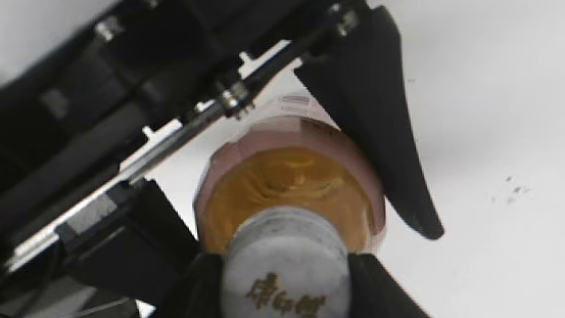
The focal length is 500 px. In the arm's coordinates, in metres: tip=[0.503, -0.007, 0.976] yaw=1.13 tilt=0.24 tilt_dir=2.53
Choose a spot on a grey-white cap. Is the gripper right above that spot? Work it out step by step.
Grey-white cap: pixel (285, 284)
Where the gripper would land: (286, 294)
Offset right in the picture ~ -0.001 m
Offset up in the picture ~ 0.007 m
Picture right, in the arm's axes = (cos(yaw), sin(yaw)) = (cos(1.13), sin(1.13)) = (0.427, 0.904)
Picture up, in the arm's axes = (-sin(yaw), cos(yaw)) = (-0.904, 0.427)
Move = offset right * picture right + offset up * picture up = -0.001 * (0.427, 0.904) + 0.007 * (-0.904, 0.427) = (-0.007, 0.002) m
New position = tip + move = (0.503, -0.007) + (-0.007, 0.002) = (0.496, -0.005) m
Distance to move = sqrt((-0.007)**2 + 0.002**2) = 0.007 m
Lined up (within 0.02 m)? 0.007 < 0.02, so yes
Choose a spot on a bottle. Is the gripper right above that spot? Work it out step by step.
Bottle: pixel (290, 197)
Where the gripper would land: (286, 294)
Offset right in the picture ~ 0.003 m
Offset up in the picture ~ 0.019 m
Picture right, in the arm's axes = (cos(yaw), sin(yaw)) = (cos(1.13), sin(1.13)) = (0.427, 0.904)
Picture up, in the arm's axes = (-sin(yaw), cos(yaw)) = (-0.904, 0.427)
Move = offset right * picture right + offset up * picture up = 0.003 * (0.427, 0.904) + 0.019 * (-0.904, 0.427) = (-0.016, 0.011) m
New position = tip + move = (0.503, -0.007) + (-0.016, 0.011) = (0.487, 0.004) m
Distance to move = sqrt((-0.016)**2 + 0.011**2) = 0.019 m
Lined up (within 0.02 m)? 0.019 < 0.02, so yes
